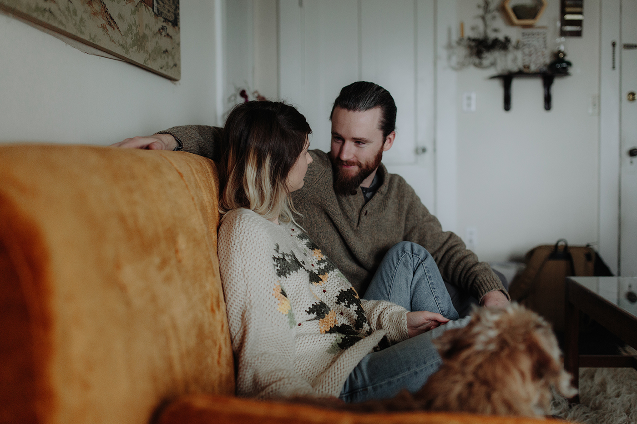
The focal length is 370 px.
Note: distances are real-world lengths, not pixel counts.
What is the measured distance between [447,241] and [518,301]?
3.96 feet

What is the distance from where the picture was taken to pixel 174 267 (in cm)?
55

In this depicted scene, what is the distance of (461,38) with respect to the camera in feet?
8.75

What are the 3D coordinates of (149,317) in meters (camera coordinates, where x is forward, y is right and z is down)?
(0.46, -0.21, 0.13)

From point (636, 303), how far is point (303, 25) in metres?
2.45

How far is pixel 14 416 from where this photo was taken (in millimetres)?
344

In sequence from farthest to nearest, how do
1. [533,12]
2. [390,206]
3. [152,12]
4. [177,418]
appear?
1. [533,12]
2. [390,206]
3. [152,12]
4. [177,418]

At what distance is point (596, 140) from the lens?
8.94 ft

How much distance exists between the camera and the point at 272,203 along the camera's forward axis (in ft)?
3.49

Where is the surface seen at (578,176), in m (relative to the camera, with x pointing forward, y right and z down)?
(2.75, 1.91, -0.26)

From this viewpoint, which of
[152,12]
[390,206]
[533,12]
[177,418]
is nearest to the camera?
[177,418]

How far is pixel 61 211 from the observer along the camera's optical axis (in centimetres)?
37

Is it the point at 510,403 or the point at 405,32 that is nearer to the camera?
the point at 510,403

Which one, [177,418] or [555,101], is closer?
[177,418]

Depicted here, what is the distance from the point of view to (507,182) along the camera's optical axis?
9.14ft

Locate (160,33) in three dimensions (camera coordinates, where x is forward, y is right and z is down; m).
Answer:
(1.24, -0.52, -0.59)

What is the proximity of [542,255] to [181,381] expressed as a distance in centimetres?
260

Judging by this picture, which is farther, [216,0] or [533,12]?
[533,12]

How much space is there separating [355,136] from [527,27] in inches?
77.7

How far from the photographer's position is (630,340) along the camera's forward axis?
1107 mm

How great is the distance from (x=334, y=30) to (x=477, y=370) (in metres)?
2.69

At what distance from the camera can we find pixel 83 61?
0.86m

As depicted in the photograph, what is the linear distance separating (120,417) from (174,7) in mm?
1397
